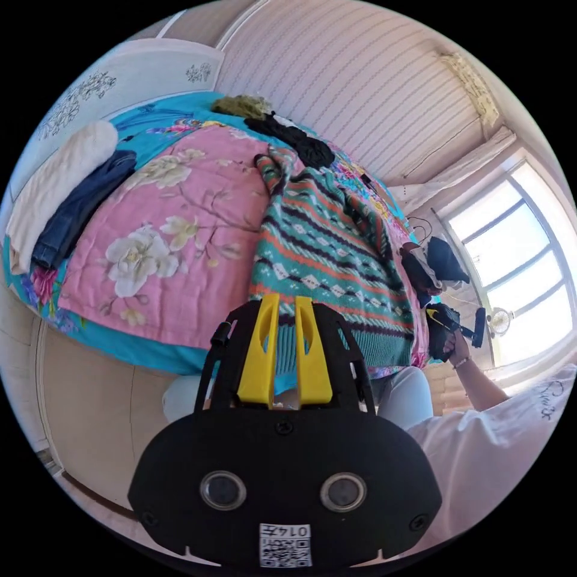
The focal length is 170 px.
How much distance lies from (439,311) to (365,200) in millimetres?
786

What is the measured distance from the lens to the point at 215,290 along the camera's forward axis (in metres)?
0.26

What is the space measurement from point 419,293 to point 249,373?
0.94m

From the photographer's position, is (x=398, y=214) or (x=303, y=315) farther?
(x=398, y=214)

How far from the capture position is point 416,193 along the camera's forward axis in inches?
61.05

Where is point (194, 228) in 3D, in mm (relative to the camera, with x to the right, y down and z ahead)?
(-175, -123, 269)

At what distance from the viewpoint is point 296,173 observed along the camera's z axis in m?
0.56

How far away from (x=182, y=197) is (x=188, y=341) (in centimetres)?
28.8

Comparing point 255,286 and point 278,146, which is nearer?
point 255,286

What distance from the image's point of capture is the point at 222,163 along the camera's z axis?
0.38m

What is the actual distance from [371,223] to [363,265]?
0.644 ft

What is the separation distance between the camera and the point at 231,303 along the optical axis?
27.3cm

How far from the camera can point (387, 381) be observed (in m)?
0.58

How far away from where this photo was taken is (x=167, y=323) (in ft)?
0.71

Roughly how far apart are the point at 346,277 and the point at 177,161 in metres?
0.57

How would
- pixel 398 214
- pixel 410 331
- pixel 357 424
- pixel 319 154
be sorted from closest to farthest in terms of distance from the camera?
pixel 357 424 < pixel 410 331 < pixel 319 154 < pixel 398 214

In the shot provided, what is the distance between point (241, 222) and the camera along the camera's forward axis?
0.33m

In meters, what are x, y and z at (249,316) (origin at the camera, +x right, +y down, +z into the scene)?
(-0.024, 0.012, 0.098)

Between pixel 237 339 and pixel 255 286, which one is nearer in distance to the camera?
pixel 237 339

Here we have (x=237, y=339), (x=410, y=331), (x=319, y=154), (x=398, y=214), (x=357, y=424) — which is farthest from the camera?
(x=398, y=214)

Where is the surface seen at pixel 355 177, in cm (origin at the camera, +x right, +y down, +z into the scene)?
(50.1, -89.2, 104.5)

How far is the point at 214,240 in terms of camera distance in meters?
0.28

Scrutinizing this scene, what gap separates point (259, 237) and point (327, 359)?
0.937ft
